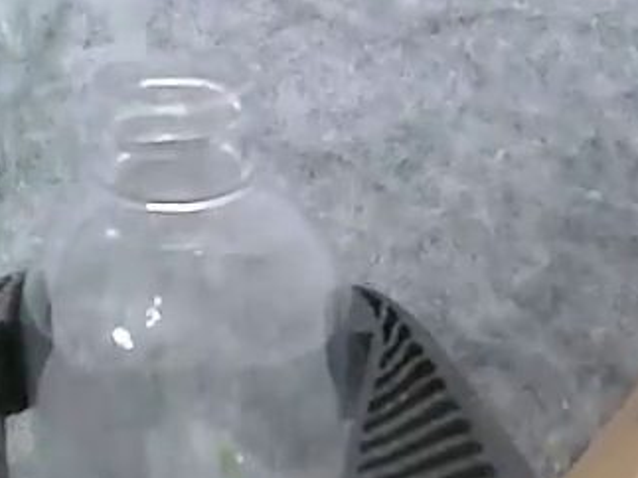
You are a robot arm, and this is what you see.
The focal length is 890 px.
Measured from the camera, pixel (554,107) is 26.8 centimeters away.
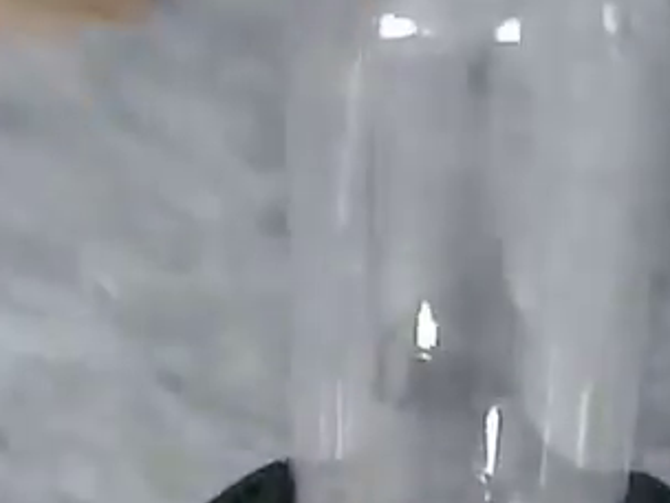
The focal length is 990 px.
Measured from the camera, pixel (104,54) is 13.7 centimeters away.
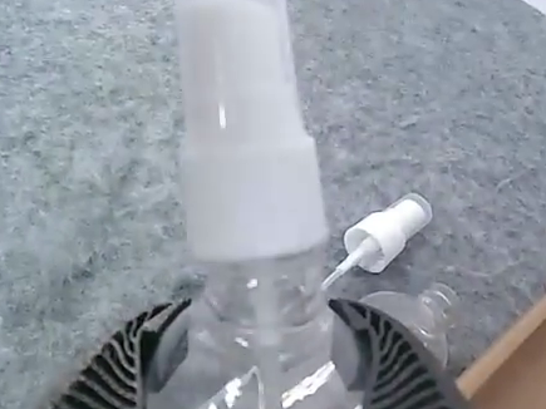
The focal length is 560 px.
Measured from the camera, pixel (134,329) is 10.9 centimeters away.
